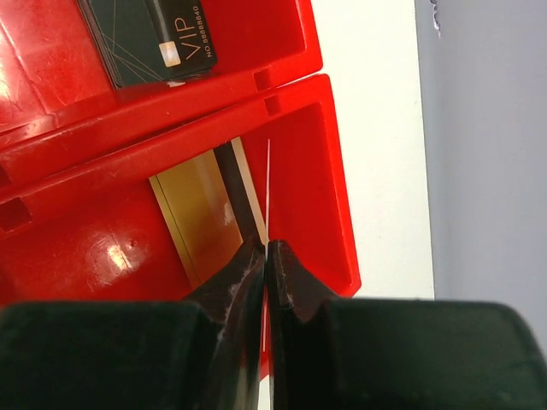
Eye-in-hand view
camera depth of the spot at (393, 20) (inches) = 11.6
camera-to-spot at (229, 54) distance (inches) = 6.8
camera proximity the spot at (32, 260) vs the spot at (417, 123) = spot at (32, 260)
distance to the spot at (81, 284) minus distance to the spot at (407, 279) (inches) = -9.0
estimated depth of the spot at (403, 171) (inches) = 13.6
